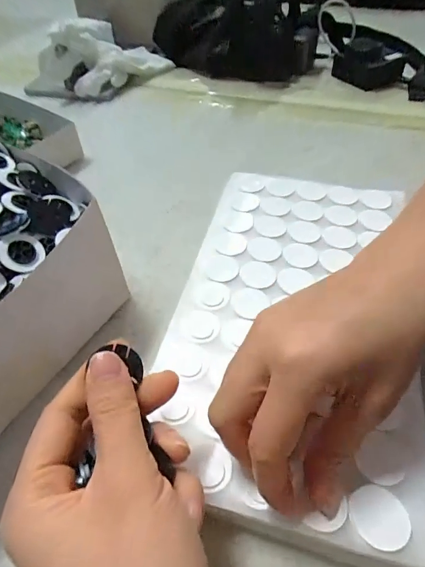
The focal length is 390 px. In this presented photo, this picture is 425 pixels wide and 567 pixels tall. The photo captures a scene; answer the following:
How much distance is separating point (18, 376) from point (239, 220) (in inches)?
8.21

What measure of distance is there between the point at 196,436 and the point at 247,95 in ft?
1.62

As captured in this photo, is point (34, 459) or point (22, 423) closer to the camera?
point (34, 459)

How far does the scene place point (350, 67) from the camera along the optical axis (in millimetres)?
551

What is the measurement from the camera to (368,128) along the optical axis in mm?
499

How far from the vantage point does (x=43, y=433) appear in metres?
0.17

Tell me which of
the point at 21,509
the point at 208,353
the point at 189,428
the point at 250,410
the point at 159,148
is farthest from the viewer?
the point at 159,148

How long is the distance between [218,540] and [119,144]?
18.54 inches

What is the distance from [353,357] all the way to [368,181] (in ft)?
1.37

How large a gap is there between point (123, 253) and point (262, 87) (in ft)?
1.03

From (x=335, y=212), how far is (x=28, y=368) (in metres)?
0.27

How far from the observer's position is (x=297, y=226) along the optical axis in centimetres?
33.5

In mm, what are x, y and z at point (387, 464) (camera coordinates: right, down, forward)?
(92, 95, 206)

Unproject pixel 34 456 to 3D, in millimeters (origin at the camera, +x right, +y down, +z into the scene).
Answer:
(-73, 71, 161)

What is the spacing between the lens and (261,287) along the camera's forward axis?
292mm

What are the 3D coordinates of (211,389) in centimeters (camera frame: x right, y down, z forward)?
(-0.1, 6.5, 23.8)

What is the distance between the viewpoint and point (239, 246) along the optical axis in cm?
32.0

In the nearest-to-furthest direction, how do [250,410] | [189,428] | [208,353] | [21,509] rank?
[21,509], [250,410], [189,428], [208,353]

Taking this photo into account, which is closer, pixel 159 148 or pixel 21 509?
pixel 21 509

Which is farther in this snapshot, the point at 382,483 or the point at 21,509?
the point at 382,483

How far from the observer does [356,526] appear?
189 mm

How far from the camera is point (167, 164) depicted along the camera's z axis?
52.2cm

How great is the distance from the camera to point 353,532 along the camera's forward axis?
0.615 ft
